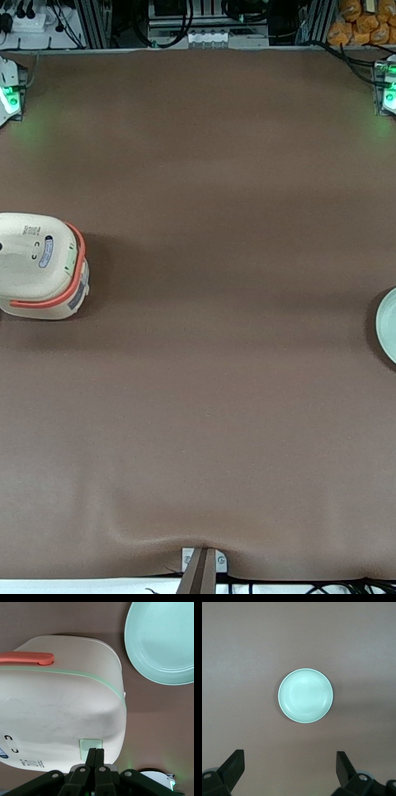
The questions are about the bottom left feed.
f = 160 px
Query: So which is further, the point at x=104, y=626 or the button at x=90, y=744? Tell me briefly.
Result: The point at x=104, y=626, it's more distant.
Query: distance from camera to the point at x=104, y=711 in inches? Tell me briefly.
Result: I'd say 6.1 in.
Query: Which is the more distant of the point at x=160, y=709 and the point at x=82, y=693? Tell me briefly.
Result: Probably the point at x=160, y=709.
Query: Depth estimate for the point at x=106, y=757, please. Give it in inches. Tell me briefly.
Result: I'd estimate 7.7 in.
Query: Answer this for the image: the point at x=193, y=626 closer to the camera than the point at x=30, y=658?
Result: no
